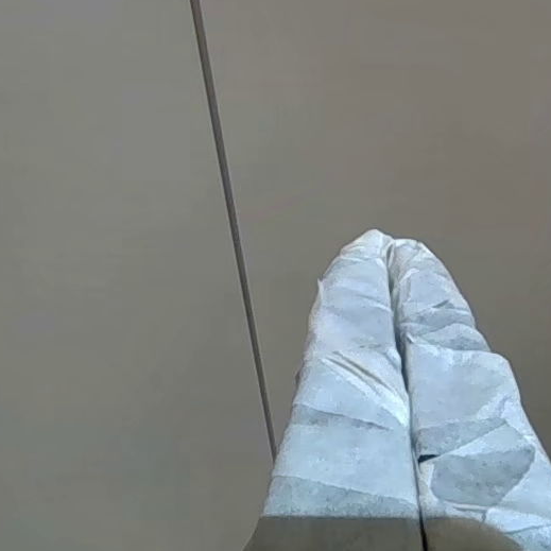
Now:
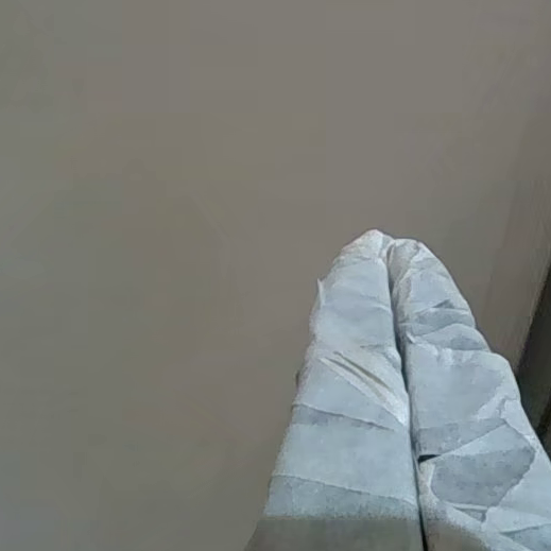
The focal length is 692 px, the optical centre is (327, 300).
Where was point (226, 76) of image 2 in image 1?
out of view
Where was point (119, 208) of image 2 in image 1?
[526, 70]
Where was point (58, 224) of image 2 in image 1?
[480, 72]
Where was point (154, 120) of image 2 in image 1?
out of view
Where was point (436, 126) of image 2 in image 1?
out of view
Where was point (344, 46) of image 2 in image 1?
out of view
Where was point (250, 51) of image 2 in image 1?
out of view
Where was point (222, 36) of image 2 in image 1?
out of view
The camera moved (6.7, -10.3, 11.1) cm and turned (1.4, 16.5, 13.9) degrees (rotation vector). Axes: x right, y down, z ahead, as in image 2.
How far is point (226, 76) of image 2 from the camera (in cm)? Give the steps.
Match in image 1: out of view, so can't triangulate
Depth by eye ≈ 33.7 cm
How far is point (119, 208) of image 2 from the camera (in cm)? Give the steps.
Match in image 1: (526, 70)
Lens distortion: small
With the camera's turn undone = (526, 70) rotated by (-1.4, -16.5, -13.9) degrees = (266, 79)
Parallax in x = 266 - 119 = 147 px
Pixels from centre = 266 - 327 = -61 px
Depth = (focal length · move right - pixels from centre · move ahead) / parallax = (692 · 6.7 - (-61) · 11.1) / 147 = (4636.4 - (-677.1)) / 147 = 5313.5 / 147 = 36.1 cm
